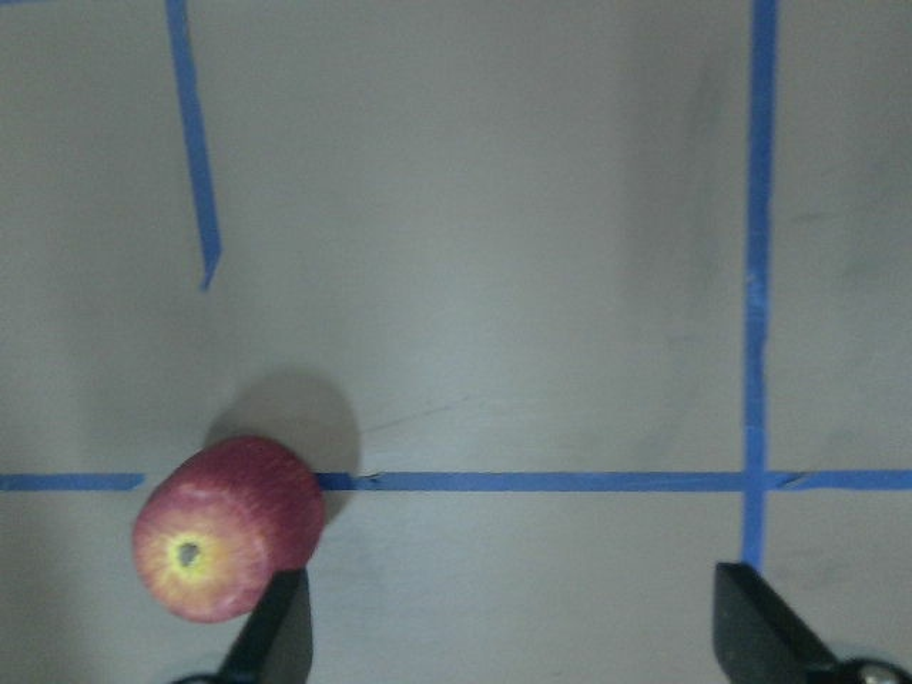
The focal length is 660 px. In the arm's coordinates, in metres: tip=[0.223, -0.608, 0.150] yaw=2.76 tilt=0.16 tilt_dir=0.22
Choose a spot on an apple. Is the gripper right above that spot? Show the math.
Apple: pixel (235, 516)
Where the gripper would land: (528, 411)
Offset right in the picture ≈ -0.118 m
Offset up in the picture ≈ -0.030 m
Picture right, in the arm's axes = (cos(yaw), sin(yaw)) = (cos(2.76), sin(2.76)) = (-0.928, 0.372)
Picture up, in the arm's axes = (-sin(yaw), cos(yaw)) = (-0.372, -0.928)
Move = offset right × picture right + offset up × picture up = -0.118 × (-0.928, 0.372) + (-0.030) × (-0.372, -0.928) = (0.121, -0.016) m
New position = tip + move = (0.223, -0.608) + (0.121, -0.016) = (0.344, -0.624) m
Length of the move = √(0.121² + (-0.016)²) = 0.122 m
Lined up (within 0.02 m)? 0.122 ≥ 0.02, so no
